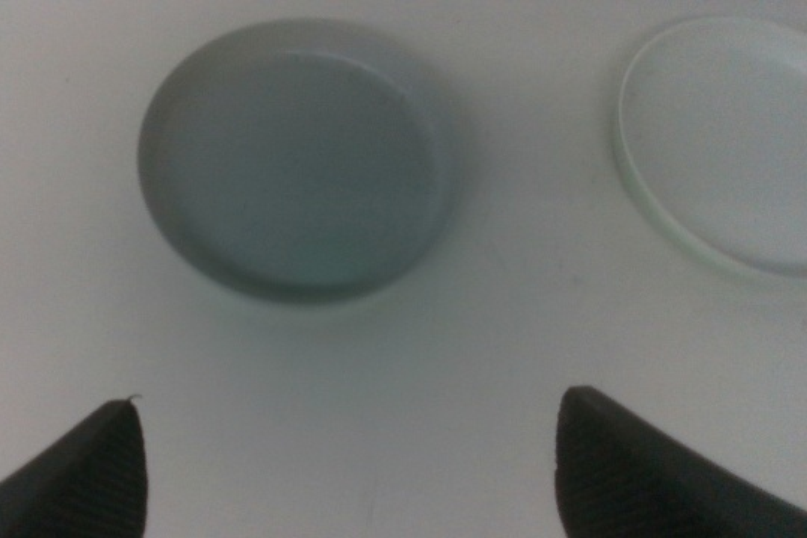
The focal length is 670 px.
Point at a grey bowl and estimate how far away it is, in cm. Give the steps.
Location: (298, 157)
Edge pixels: (138, 161), (464, 161)
Apparent span = 464 − 138 = 326 px
Real span ≈ 18.8 cm
Depth = focal length × real span ÷ apparent span = 670 × 18.8 ÷ 326 = 38.6 cm
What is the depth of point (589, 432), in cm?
10.4
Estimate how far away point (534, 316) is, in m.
0.37
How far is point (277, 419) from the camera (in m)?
0.34
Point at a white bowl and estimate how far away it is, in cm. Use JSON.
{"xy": [727, 135], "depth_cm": 42.5}
